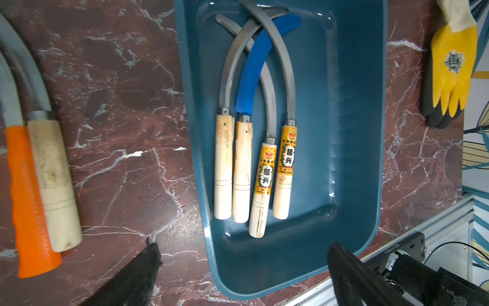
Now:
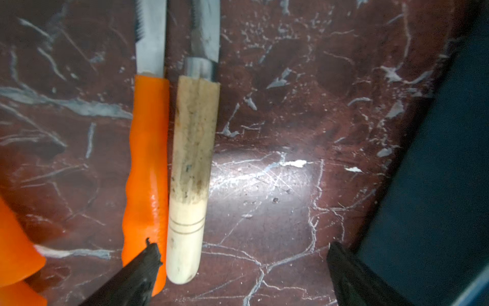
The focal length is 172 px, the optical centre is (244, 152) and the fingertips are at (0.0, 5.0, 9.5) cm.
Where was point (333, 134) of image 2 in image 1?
[152, 131]
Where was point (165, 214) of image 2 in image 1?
[40, 203]
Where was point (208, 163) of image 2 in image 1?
[58, 162]
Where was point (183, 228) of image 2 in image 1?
[50, 206]
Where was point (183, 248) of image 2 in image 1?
[54, 220]
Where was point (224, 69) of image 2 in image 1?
[63, 113]
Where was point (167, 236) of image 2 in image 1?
[45, 218]
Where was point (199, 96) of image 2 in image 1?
[37, 128]
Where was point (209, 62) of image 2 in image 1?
[44, 111]
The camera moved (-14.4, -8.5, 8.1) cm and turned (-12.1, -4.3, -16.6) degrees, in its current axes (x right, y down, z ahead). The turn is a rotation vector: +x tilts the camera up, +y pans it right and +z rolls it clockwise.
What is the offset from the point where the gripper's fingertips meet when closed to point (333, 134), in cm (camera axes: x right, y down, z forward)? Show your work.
Same point in image 1: (152, 131)
Lens distortion: small
Without the rotation = (152, 131) rotated by (12.1, 4.3, 16.6) degrees = (178, 70)
Disparity in x = 178 - 333 = -155 px
Pixels from centre = 178 - 244 = -66 px
Depth = (focal length * move right - pixels from centre * move ahead) / disparity = (172 * (-14.4) - (-66) * 8.1) / (-155) = (-2476.8 - (-534.6)) / (-155) = -1942.2 / (-155) = 12.5 cm
Right of the camera = (x - centre x) * depth / focal length = (333 - 244) * 12.5 / 172 = 6.5 cm
Down from the camera = (y - centre y) * depth / focal length = (134 - 152) * 12.5 / 172 = -1.3 cm
Offset = (right, down, depth) - fingertips = (6.5, -1.3, 12.5) - (0.0, 5.0, 9.5) = (6.5, -6.3, 3.0) cm
Between the fingers? no
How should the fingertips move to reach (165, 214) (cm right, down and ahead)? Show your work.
Same point in image 1: (40, 203)
Lens distortion: small
Without the rotation = (40, 203) rotated by (12.1, 4.3, 16.6) degrees = (69, 110)
Disparity in y = 110 - 214 = -104 px
Pixels from centre = 110 - 152 = -42 px
Depth = (focal length * move down - pixels from centre * move ahead) / disparity = (172 * (-8.5) - (-42) * 8.1) / (-104) = (-1462 - (-340.2)) / (-104) = -1121.8 / (-104) = 10.8 cm
Right of the camera: about -5.0 cm
Down from the camera: about 3.6 cm
Offset = (right, down, depth) - fingertips = (-5.0, 3.6, 10.8) - (0.0, 5.0, 9.5) = (-5.0, -1.4, 1.3) cm
Between the fingers? no
